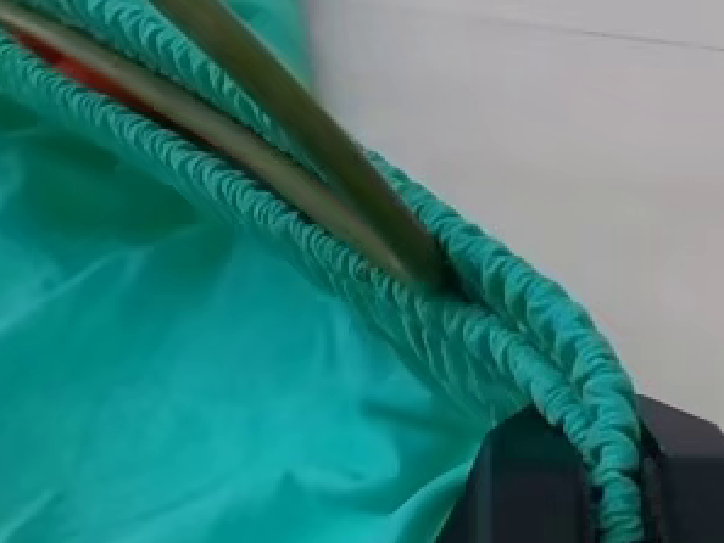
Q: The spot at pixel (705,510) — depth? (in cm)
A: 6.6 cm.
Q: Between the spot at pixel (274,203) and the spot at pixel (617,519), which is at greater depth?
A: The spot at pixel (274,203) lies farther out.
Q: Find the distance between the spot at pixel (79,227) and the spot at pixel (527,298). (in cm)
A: Around 17.1 cm.
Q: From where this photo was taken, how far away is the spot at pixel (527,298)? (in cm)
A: 8.8 cm, roughly.
